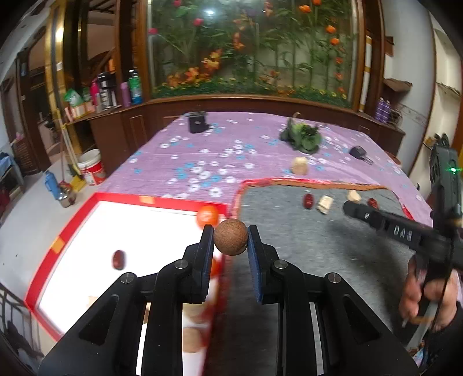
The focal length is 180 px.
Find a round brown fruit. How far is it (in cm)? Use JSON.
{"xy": [230, 240], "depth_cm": 10.4}
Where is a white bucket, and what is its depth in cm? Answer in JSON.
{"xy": [91, 166], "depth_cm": 143.5}
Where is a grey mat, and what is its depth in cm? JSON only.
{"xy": [318, 245], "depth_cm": 22.2}
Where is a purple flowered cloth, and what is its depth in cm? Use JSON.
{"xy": [202, 156], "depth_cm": 43.3}
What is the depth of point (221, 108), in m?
1.294
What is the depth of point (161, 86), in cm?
126.2
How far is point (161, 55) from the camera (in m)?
1.086
